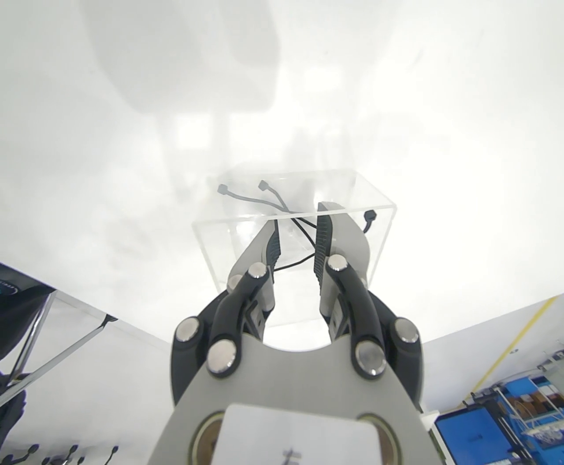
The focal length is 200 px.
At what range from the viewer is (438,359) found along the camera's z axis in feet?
8.21

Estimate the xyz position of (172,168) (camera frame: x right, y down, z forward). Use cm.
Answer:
(-7.4, -2.8, 11.5)

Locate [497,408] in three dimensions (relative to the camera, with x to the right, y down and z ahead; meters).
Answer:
(3.535, 3.398, 3.454)

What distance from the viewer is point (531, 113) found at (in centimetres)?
12.7

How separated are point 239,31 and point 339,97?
0.178ft

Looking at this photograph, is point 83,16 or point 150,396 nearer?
point 83,16

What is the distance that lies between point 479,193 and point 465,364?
395.0 centimetres

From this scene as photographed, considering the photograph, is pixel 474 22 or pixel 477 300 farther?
pixel 477 300

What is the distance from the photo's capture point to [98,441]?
2294 mm

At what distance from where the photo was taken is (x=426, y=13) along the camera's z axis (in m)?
0.09

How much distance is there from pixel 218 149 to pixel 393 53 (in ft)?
0.34

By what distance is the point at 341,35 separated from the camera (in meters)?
0.09

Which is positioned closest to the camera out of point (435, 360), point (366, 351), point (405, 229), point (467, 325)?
point (366, 351)

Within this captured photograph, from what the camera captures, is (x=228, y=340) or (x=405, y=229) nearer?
(x=228, y=340)

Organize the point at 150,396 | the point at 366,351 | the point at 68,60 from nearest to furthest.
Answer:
the point at 366,351
the point at 68,60
the point at 150,396

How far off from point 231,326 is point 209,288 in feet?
0.44

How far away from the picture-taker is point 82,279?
0.502ft

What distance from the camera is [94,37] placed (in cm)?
8.0

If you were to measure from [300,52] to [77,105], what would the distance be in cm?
10.7

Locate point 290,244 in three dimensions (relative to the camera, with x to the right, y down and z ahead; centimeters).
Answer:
(-0.7, 2.2, 16.2)

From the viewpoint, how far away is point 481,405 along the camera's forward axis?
3630mm

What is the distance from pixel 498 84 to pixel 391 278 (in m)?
0.17

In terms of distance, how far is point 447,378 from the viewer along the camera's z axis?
3.00m
